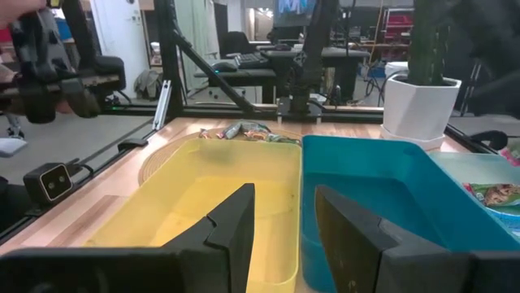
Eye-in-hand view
Left or right: which way must the jaws travel to line up with the yellow tray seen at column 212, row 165?
Left.
